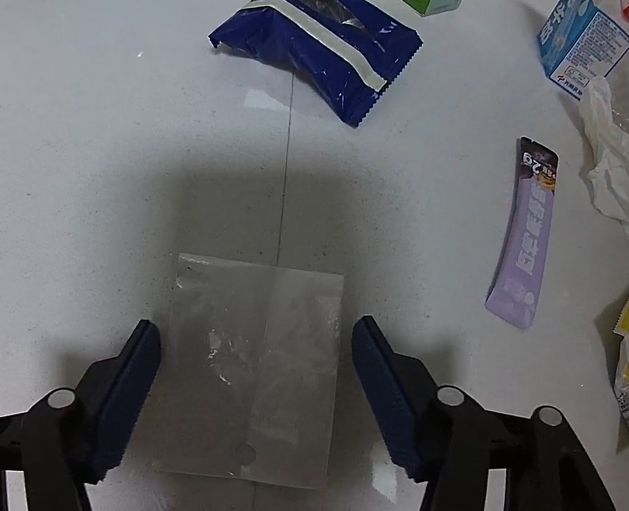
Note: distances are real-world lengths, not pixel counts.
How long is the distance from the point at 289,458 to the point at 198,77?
0.170 metres

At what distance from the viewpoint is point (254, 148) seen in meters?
0.150

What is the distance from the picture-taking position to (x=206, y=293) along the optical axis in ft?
0.421

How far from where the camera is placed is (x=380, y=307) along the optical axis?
0.454 feet

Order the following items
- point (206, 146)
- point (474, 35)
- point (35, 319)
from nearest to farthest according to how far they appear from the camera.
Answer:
point (35, 319) < point (206, 146) < point (474, 35)

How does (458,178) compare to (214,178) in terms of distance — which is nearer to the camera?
(214,178)

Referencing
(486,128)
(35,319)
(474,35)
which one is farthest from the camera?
(474,35)

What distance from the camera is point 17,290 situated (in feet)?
0.369

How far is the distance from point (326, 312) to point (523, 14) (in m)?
0.332

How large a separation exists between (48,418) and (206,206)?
3.88 inches

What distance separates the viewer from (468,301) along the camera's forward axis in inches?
5.75

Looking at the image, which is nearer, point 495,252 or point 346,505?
point 346,505

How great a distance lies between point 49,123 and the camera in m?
0.137

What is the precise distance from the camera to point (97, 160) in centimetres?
13.6

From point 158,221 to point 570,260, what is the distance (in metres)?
0.204

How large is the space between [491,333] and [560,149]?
0.136m

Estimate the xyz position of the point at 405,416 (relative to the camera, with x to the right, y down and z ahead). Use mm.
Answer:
(22, 37, 78)

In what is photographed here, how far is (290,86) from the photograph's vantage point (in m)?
0.164

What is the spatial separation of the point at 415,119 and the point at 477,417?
0.143m

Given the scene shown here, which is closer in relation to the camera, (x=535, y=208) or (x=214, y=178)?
(x=214, y=178)

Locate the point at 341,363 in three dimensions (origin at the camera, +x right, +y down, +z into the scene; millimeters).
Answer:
(10, 39, 130)

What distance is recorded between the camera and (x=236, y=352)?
0.124m

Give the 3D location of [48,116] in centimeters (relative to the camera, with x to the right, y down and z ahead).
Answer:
(-12.9, -6.9, 13.7)
